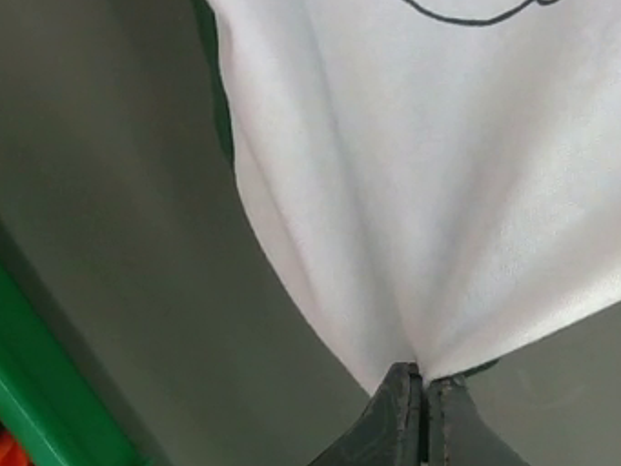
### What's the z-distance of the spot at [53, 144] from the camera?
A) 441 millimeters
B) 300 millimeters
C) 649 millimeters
B

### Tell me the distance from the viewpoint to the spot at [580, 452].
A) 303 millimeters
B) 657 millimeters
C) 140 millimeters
A

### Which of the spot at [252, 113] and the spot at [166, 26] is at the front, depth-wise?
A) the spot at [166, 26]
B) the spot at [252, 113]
B

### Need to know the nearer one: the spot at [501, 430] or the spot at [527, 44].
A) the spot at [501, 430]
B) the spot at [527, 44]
B

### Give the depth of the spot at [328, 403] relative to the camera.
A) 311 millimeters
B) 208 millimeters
A

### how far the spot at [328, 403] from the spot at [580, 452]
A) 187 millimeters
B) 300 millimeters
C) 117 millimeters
C

